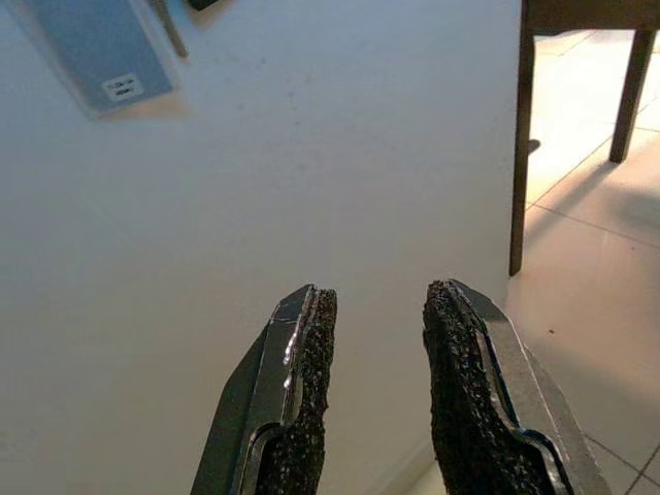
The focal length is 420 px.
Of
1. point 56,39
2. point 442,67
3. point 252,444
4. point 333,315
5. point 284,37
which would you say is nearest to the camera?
point 252,444

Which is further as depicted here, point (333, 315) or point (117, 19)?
point (117, 19)

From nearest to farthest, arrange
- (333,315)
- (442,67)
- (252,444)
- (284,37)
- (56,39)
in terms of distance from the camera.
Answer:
1. (252,444)
2. (333,315)
3. (56,39)
4. (284,37)
5. (442,67)

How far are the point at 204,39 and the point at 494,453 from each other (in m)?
0.28

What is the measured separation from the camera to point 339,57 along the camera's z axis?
342 millimetres

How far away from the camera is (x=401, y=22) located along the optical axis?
36.6 centimetres

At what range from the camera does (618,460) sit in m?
0.78

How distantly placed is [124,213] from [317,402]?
25.1 centimetres

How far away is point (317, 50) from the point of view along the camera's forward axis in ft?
1.07

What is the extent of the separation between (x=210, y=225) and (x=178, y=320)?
0.269 feet

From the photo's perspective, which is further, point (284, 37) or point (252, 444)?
point (284, 37)

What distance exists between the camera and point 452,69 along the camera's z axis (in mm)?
430

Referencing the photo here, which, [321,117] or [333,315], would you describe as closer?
[333,315]

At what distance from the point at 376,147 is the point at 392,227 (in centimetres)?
9.8

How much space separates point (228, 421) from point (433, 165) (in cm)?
43.7

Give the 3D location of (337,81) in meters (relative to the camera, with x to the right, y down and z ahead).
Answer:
(0.002, -0.137, 0.351)

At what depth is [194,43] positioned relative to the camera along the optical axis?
0.877 ft

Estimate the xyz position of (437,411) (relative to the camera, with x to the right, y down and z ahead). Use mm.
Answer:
(21, 33, 86)

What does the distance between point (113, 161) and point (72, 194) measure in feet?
0.10

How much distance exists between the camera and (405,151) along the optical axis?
1.427 feet

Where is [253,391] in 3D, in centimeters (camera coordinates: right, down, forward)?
(-1.4, 2.5, 7.3)

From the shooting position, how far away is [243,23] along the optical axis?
0.930 feet

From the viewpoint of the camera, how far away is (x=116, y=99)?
0.25 meters
